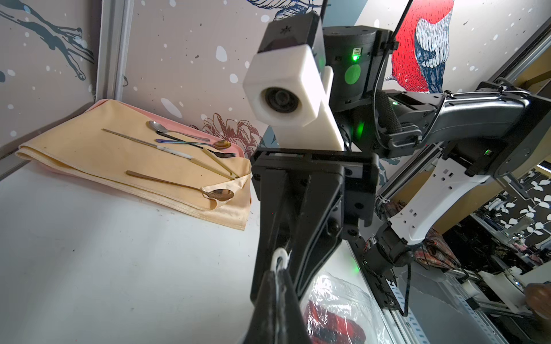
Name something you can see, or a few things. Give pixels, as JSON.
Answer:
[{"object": "small white clip", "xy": [281, 256]}]

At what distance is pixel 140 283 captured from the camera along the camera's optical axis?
0.870 ft

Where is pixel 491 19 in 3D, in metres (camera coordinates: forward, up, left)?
(0.550, 0.398, -0.620)

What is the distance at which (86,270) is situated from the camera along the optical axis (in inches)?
9.71

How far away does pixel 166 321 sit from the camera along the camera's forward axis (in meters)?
0.250

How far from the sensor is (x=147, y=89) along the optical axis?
0.532m

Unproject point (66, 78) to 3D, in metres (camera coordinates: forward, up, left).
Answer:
(0.411, 0.180, 0.444)

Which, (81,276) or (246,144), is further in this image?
(246,144)

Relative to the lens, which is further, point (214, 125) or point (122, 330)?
point (214, 125)

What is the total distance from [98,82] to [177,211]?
39.1 centimetres

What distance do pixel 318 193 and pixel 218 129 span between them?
0.558 meters

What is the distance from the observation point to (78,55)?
0.426 m

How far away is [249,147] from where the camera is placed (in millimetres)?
674

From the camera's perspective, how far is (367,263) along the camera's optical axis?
52.4 centimetres

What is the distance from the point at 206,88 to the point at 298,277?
0.559m

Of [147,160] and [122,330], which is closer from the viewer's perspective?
[122,330]

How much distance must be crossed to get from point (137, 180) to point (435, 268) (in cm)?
102.7

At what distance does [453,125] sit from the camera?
0.785 ft
